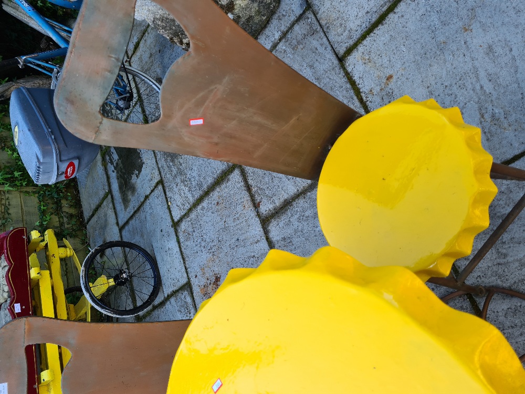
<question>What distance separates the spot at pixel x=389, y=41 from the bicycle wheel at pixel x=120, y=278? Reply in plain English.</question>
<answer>The Euclidean distance from the spot at pixel x=389, y=41 to the bicycle wheel at pixel x=120, y=278 measures 2.0 m.</answer>
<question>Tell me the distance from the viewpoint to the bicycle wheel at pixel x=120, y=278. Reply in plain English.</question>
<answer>The z-distance from the camera to the bicycle wheel at pixel x=120, y=278 is 3.3 m.</answer>
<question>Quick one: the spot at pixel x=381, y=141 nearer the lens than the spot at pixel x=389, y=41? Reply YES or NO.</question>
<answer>YES.</answer>
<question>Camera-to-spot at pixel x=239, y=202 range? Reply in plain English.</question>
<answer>The spot at pixel x=239, y=202 lies at roughly 3.0 m from the camera.</answer>
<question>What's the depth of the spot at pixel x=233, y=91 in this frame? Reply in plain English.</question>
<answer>The distance from the camera to the spot at pixel x=233, y=91 is 1.9 m.</answer>
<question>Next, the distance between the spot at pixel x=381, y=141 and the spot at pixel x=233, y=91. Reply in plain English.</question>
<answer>The distance of the spot at pixel x=381, y=141 from the spot at pixel x=233, y=91 is about 0.5 m.</answer>
